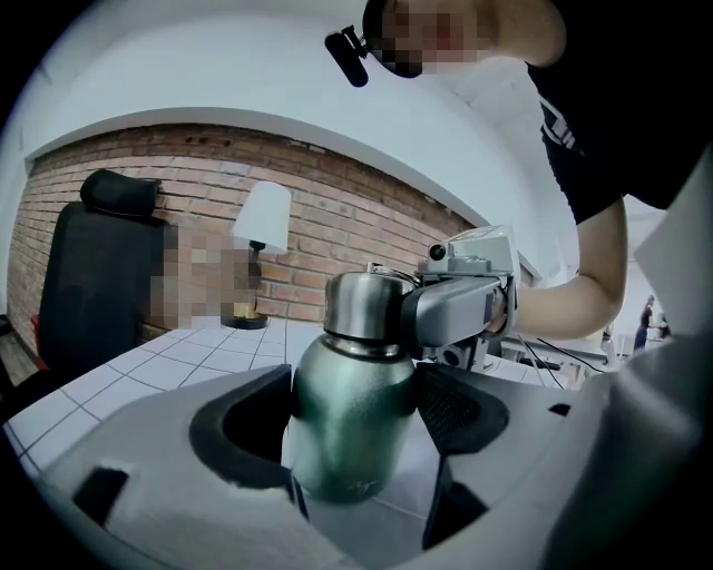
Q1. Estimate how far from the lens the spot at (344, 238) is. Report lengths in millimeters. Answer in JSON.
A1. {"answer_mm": 640}

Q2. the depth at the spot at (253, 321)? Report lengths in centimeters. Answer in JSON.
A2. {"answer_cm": 37.5}

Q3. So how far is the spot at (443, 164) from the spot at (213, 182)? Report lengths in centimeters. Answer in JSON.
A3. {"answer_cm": 101.3}

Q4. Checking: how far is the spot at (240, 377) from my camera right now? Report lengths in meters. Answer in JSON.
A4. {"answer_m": 0.067}

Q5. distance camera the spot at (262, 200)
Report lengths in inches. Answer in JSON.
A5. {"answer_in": 14.5}

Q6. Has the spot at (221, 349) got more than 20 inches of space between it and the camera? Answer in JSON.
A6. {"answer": false}

